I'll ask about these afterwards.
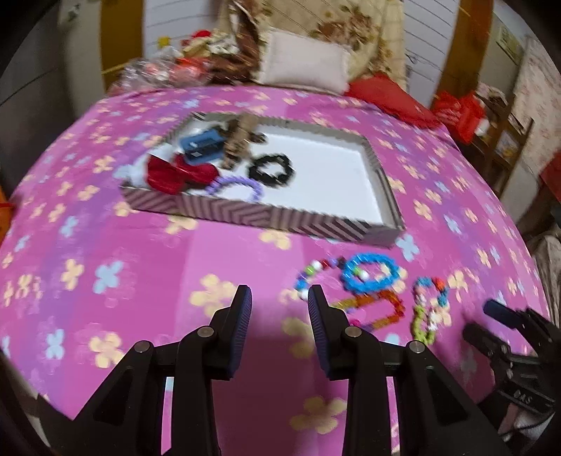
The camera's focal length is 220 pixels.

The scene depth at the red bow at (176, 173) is 214 millimeters.
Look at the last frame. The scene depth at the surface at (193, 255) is 200 millimeters.
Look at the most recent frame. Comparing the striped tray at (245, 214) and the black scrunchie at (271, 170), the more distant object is the black scrunchie.
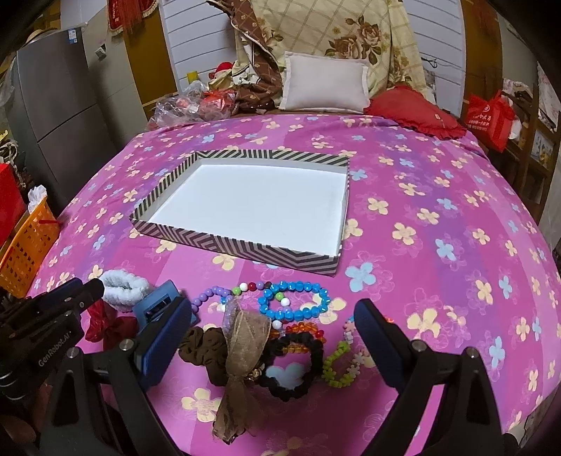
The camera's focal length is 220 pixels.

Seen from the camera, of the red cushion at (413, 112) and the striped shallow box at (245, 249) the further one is the red cushion.
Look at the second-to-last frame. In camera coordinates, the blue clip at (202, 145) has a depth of 277 millimeters.
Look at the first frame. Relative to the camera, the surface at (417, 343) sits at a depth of 65 millimeters.
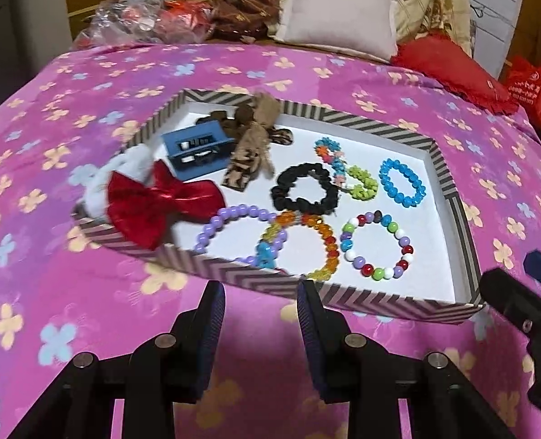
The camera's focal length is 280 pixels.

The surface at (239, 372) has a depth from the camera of 158 millimeters.
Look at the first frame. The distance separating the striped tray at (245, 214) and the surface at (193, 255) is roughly 67 millimeters.
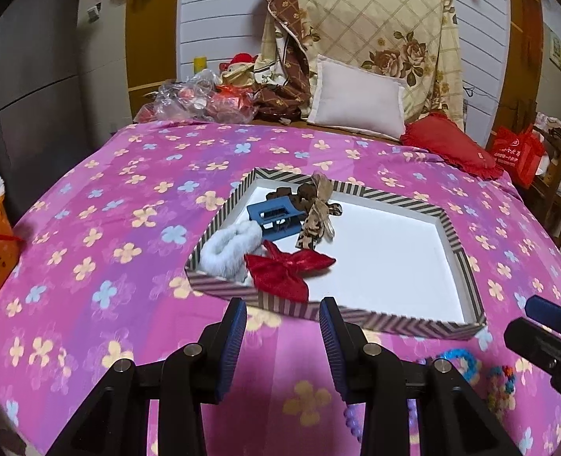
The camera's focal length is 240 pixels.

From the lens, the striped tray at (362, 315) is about 196 millimeters away.
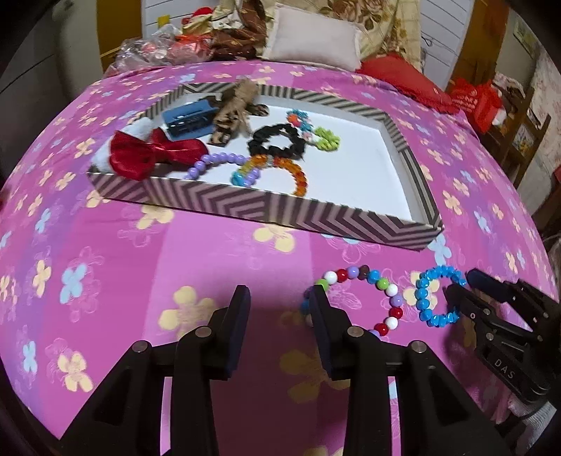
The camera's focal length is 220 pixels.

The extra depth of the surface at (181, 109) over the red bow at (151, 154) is 63 millimeters.
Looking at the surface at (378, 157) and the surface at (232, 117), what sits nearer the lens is the surface at (232, 117).
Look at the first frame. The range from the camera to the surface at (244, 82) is 751 millimeters.
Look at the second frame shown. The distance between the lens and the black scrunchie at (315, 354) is 168 millimeters.
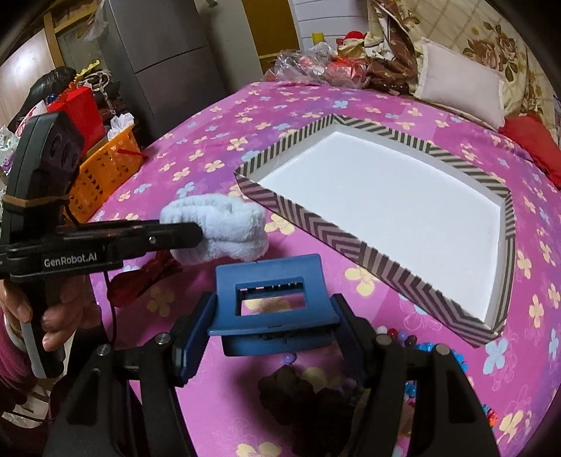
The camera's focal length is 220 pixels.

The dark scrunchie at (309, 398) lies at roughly 104 millimeters from the camera.
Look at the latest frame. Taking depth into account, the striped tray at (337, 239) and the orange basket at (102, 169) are 540 millimeters apart.
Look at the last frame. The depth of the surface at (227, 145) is 406 millimeters.
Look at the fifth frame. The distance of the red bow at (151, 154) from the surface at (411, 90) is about 783 millimeters.
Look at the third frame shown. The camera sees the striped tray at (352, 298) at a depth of 171 millimeters.
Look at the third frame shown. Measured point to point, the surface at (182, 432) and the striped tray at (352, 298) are 140 millimeters apart.
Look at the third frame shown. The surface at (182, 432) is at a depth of 127 millimeters.
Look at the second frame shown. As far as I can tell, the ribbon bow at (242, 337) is 150 millimeters from the camera.
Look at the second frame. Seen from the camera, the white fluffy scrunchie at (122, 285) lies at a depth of 213 millimeters.
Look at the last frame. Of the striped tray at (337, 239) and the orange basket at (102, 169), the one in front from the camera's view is the striped tray.
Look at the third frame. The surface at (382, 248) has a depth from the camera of 228 millimeters.
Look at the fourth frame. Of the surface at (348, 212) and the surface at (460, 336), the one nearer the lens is the surface at (460, 336).
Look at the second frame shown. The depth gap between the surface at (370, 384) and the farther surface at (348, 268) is 90 millimeters.
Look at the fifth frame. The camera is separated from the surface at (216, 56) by 604 millimeters.
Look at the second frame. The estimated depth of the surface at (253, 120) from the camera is 667 millimeters.
